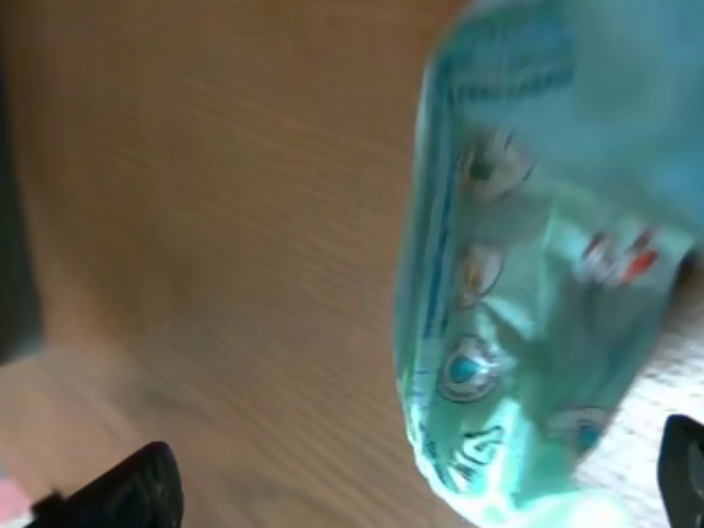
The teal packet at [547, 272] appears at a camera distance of 3.6 inches.
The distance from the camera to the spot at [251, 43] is 6.7 inches.
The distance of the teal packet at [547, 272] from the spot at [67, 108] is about 9.2 inches.
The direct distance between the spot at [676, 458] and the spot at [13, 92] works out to 12.3 inches.
